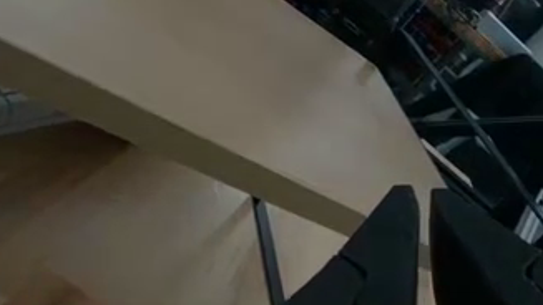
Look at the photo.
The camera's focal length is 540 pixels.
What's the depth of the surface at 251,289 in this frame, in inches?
Roughly 14.9 in from the viewpoint.
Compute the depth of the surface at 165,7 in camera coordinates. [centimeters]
21.3 cm or so.
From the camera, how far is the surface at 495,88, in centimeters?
Close to 234.9 cm.
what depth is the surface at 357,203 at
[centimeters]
18.7 cm.
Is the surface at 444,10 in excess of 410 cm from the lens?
No.
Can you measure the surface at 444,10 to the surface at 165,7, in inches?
102.3 in
